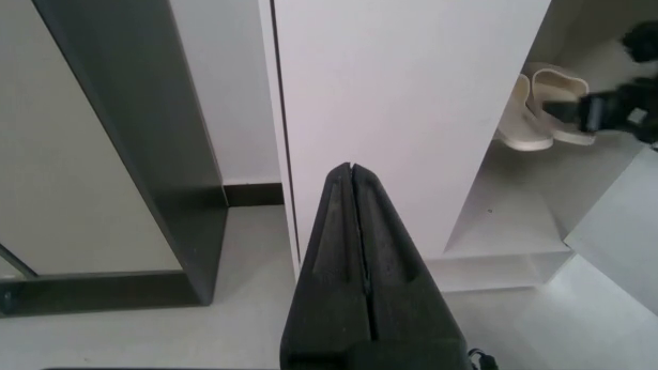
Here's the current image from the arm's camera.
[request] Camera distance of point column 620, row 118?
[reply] 37.9 centimetres
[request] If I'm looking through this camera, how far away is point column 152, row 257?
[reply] 51.6 centimetres
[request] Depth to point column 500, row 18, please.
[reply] 31.0 centimetres
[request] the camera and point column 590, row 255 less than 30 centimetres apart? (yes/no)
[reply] no
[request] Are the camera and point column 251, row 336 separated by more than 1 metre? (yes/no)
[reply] no
